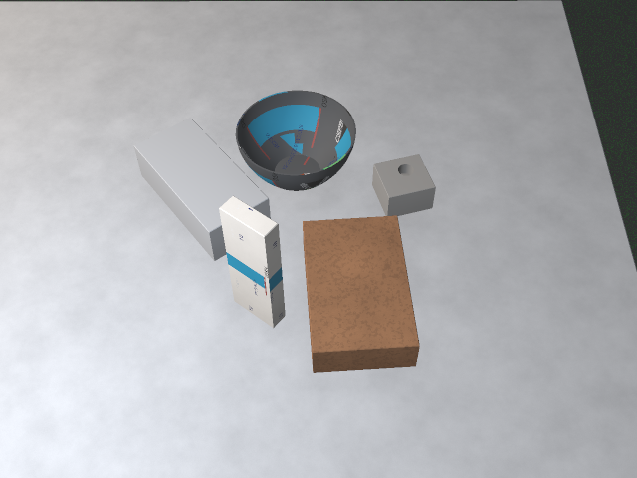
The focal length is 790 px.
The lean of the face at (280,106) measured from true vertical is 18 degrees.
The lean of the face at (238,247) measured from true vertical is 0 degrees.
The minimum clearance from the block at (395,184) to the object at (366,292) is 4 centimeters.
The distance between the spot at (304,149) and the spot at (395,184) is 16 centimeters.
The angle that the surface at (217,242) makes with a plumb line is 0 degrees.
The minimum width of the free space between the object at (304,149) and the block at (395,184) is 4 centimeters.
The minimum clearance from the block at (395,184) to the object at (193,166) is 15 centimeters.
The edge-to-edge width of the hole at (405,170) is 2 centimeters.
